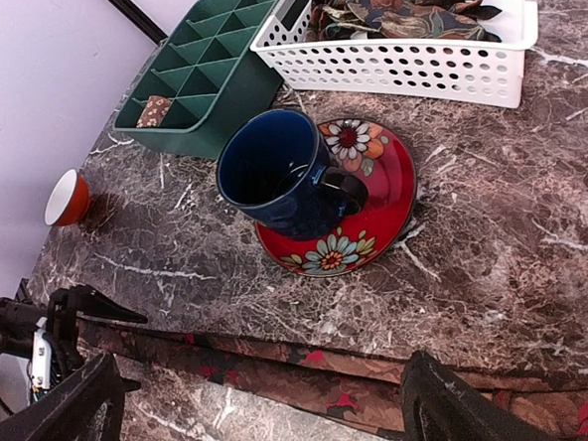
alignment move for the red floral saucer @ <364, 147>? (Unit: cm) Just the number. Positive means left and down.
(-9.6, -0.2)

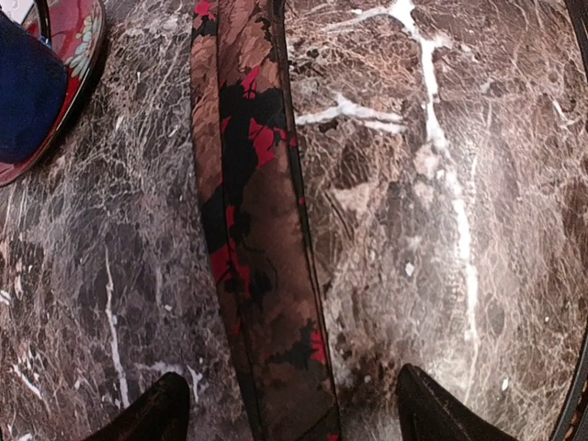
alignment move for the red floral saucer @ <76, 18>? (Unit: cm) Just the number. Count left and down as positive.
(+16.1, -15.9)

